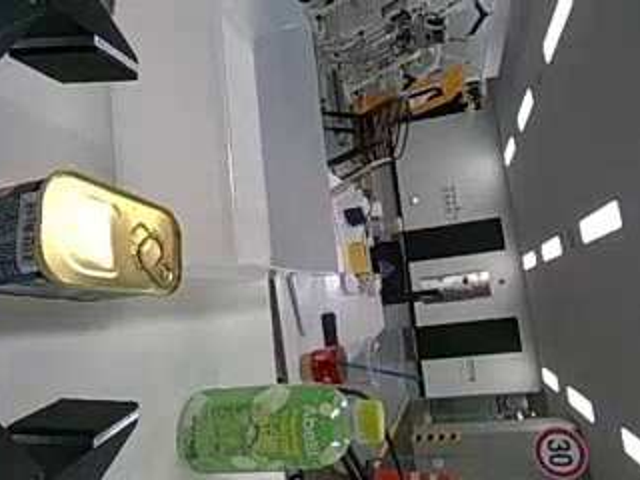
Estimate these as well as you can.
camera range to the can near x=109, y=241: 22.9cm
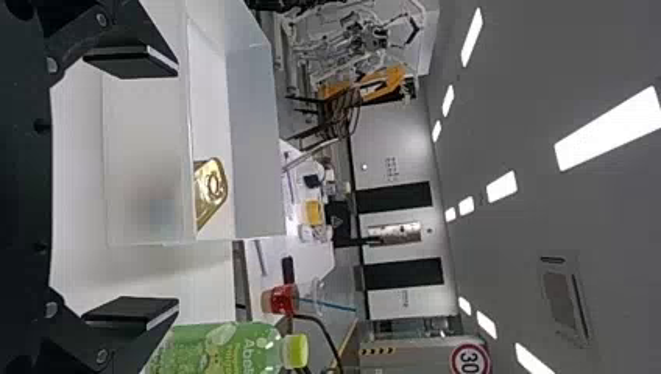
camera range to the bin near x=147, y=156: 30.3cm
